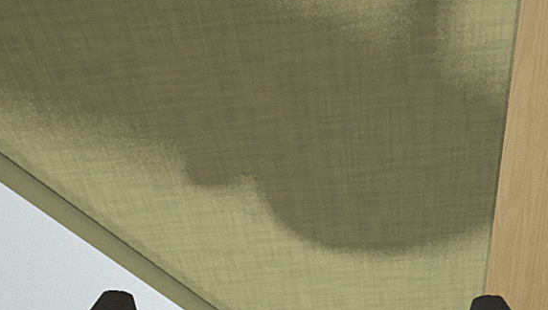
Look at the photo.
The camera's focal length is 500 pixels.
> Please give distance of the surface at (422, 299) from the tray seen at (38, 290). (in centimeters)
16.3 cm
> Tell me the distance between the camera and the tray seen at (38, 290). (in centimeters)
21.4 cm
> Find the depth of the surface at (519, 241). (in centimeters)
110.1 cm
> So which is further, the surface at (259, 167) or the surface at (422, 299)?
the surface at (422, 299)
